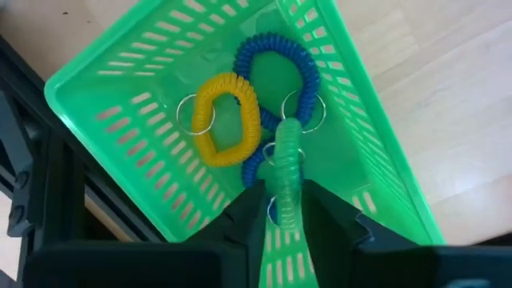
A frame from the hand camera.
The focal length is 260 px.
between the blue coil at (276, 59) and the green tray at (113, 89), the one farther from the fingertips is the green tray.
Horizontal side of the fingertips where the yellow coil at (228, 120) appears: left
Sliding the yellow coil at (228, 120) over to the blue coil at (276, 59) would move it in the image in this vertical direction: up.
